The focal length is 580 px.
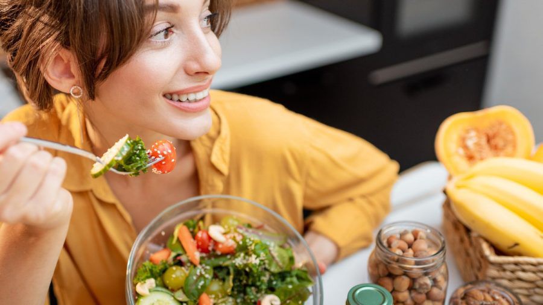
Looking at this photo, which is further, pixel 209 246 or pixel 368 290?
pixel 209 246

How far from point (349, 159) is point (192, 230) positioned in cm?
43

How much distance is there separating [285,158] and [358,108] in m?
1.44

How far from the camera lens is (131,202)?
118 centimetres

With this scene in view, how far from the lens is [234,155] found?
4.06ft

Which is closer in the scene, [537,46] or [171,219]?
[171,219]

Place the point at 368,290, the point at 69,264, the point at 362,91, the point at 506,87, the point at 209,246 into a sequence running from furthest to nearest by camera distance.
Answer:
the point at 506,87 → the point at 362,91 → the point at 69,264 → the point at 209,246 → the point at 368,290

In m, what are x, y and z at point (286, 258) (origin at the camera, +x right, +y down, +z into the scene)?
(0.03, 0.18, 0.95)

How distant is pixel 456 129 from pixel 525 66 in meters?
2.10

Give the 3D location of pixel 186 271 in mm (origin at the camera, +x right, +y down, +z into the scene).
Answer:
(-137, 191, 926)

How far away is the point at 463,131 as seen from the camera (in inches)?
45.5

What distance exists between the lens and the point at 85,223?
1.17 meters

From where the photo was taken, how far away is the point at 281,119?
126cm

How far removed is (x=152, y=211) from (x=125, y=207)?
2.2 inches

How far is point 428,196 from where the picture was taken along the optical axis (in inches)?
49.6

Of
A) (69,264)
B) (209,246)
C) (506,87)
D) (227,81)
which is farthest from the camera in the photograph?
(506,87)

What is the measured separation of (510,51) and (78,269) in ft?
8.40

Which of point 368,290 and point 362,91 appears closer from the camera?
point 368,290

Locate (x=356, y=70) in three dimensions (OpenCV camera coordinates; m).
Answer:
(0.37, -0.35, 2.49)

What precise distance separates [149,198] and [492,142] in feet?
2.29

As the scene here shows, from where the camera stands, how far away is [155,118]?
932 millimetres

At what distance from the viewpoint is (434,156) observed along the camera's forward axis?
9.70 ft

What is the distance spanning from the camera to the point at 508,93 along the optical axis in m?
3.09
